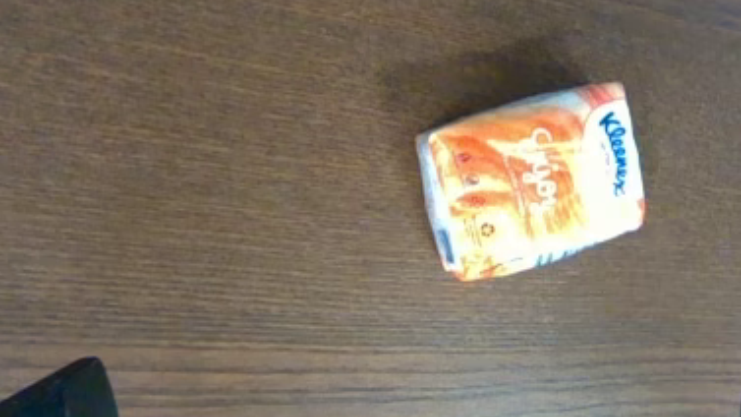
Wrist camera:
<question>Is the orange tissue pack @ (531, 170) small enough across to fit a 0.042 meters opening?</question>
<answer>no</answer>
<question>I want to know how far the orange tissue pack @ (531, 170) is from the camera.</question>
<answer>roughly 21.4 centimeters</answer>
